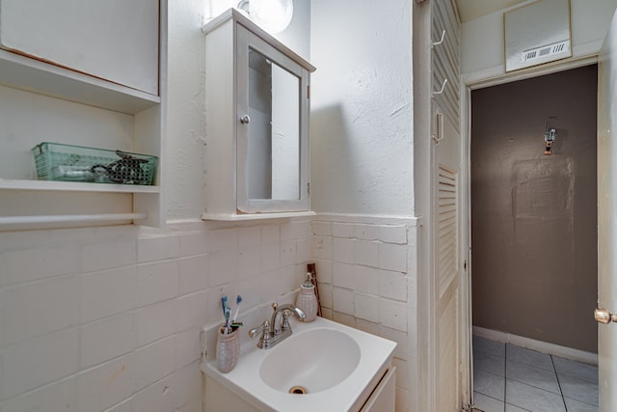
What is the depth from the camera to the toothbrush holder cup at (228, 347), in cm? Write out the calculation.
Edges: (230, 327), (225, 373)
Physical size parallel to the image plane: about 13.9 cm
Size in the image = sqrt((230 - 225)^2 + (373 - 327)^2) = 46 px
Focal length: about 270 px
Distance = focal length * physical size / size in the image = 270 * 13.9 / 46 = 81.6 cm
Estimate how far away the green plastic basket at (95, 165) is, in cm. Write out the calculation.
Edges: (34, 160), (157, 168)
Physical size parallel to the image plane: about 24.8 cm
Size in the image = sqrt((157 - 34)^2 + (168 - 160)^2) = 123 px
Distance = focal length * physical size / size in the image = 270 * 24.8 / 123 = 54.4 cm
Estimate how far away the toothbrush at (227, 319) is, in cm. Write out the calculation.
Edges: (228, 307), (226, 334)
Physical size parallel to the image plane: about 8.4 cm
Size in the image = sqrt((228 - 226)^2 + (334 - 307)^2) = 27 px
Distance = focal length * physical size / size in the image = 270 * 8.4 / 27 = 84.0 cm
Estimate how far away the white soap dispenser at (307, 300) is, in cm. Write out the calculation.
Edges: (306, 273), (314, 320)
Physical size parallel to the image plane: about 19.9 cm
Size in the image = sqrt((314 - 306)^2 + (320 - 273)^2) = 48 px
Distance = focal length * physical size / size in the image = 270 * 19.9 / 48 = 111.9 cm
